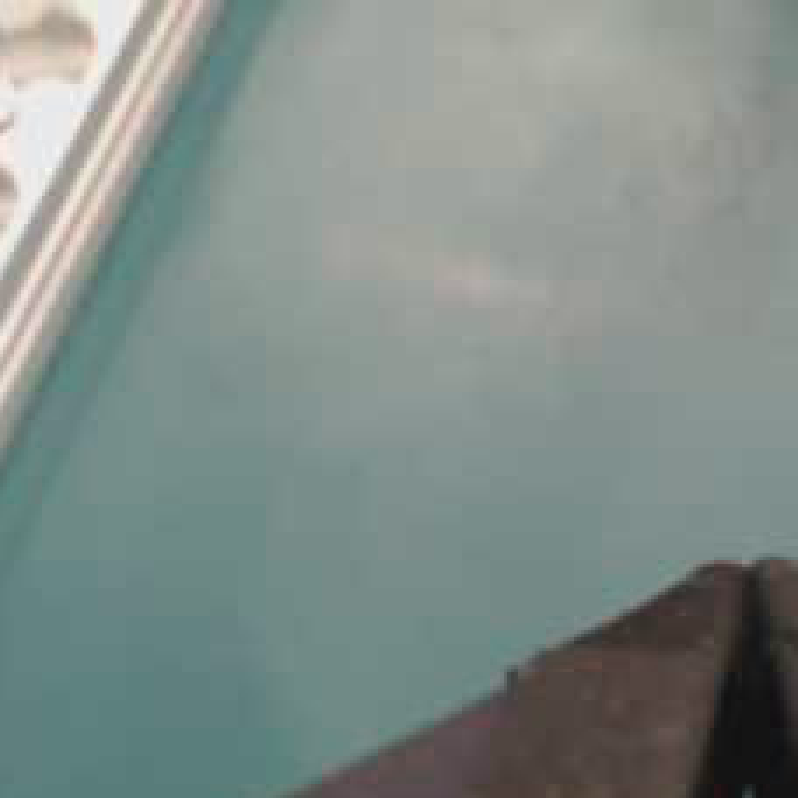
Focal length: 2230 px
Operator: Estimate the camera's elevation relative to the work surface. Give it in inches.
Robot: It's 11.1 inches up.
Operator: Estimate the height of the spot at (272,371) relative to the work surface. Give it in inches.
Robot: Its height is 0.0 inches.
